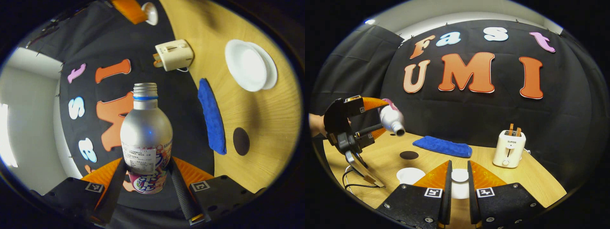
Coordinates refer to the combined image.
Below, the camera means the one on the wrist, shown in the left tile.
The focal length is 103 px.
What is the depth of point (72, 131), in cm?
80.4
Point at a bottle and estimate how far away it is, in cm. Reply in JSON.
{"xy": [146, 135], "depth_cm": 9.7}
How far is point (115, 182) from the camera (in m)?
0.084
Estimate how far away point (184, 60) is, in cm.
39.5
